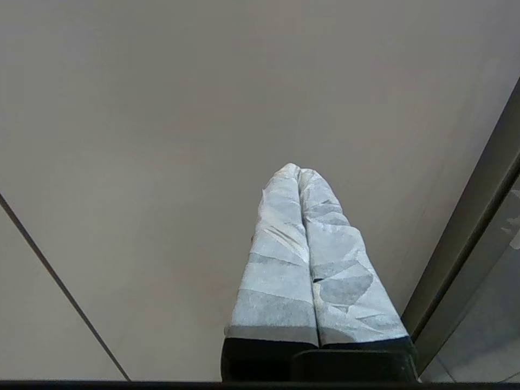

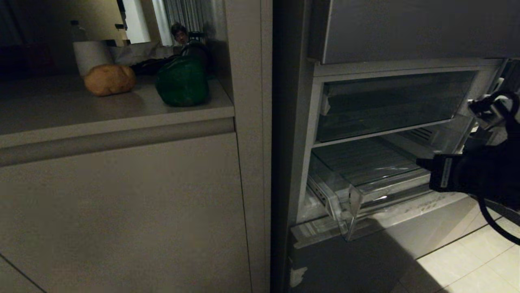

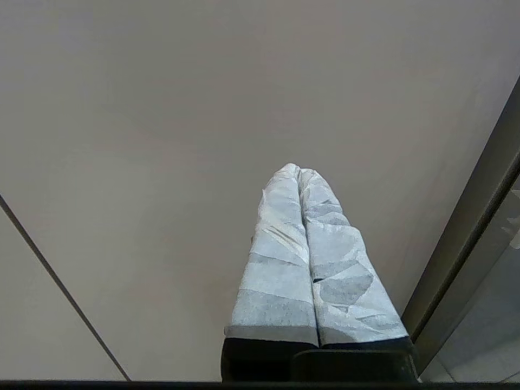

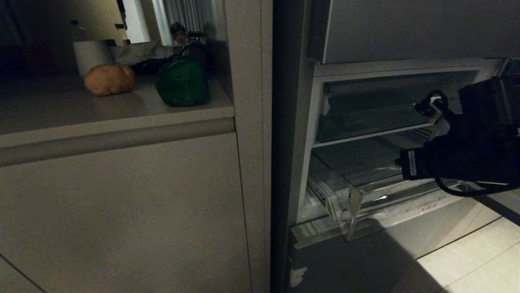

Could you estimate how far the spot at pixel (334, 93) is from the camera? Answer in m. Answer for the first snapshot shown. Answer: It's roughly 0.306 meters from the lens.
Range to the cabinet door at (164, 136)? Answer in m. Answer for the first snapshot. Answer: 0.279 meters.
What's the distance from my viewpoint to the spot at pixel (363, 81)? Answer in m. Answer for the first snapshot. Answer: Approximately 0.307 meters.
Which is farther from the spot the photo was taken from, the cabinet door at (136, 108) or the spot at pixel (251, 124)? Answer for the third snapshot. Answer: The spot at pixel (251, 124), it's more distant.
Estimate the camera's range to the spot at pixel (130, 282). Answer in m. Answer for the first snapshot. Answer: The depth is 0.370 meters.
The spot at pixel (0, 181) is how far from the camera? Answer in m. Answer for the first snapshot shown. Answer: Approximately 0.252 meters.
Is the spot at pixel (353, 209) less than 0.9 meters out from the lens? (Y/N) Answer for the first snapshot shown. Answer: Y
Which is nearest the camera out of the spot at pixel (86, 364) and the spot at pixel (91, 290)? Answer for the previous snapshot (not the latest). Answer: The spot at pixel (91, 290) is nearer.
